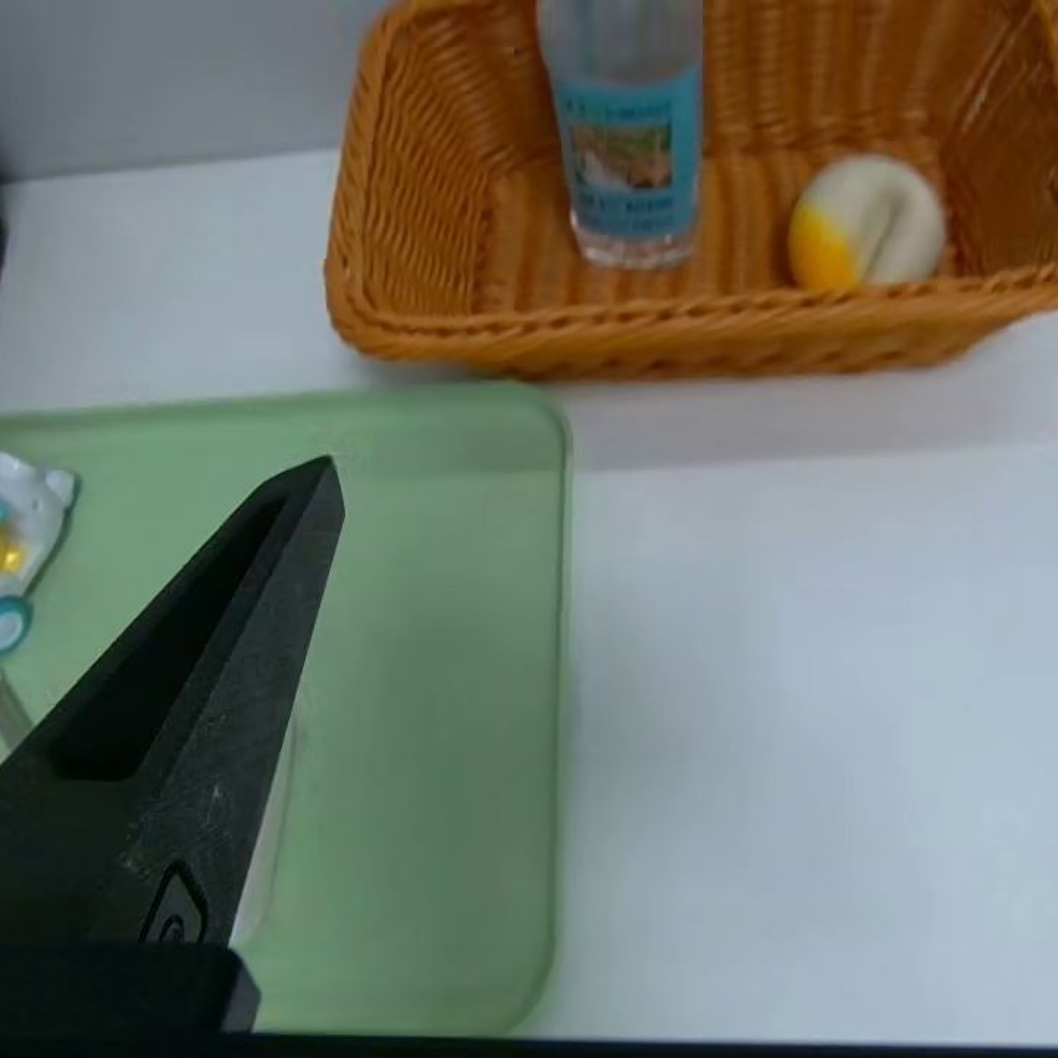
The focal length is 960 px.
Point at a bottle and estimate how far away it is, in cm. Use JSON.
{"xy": [625, 60], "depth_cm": 34.4}
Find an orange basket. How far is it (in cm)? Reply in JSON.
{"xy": [944, 83], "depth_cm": 43.6}
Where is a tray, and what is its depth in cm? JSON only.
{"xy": [403, 942], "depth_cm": 34.5}
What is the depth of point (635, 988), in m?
0.330
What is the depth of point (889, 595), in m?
0.380
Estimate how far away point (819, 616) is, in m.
0.380
